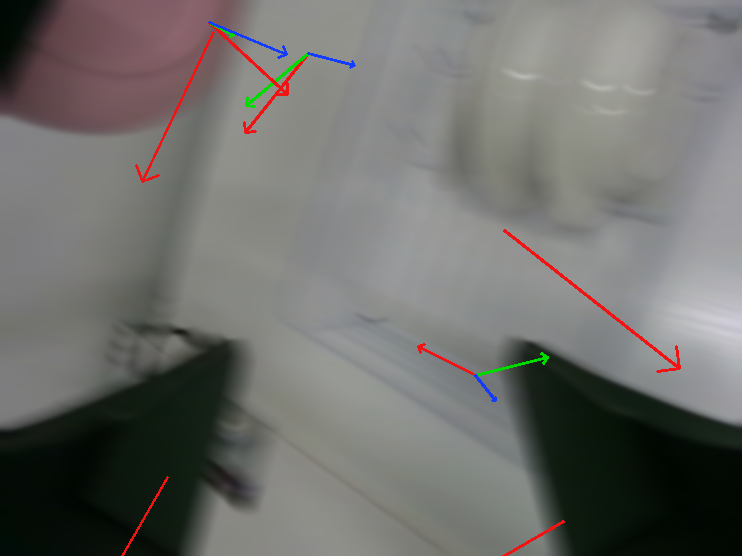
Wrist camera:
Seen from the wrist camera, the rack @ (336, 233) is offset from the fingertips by 49mm left.
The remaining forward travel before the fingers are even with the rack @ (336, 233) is 353mm.
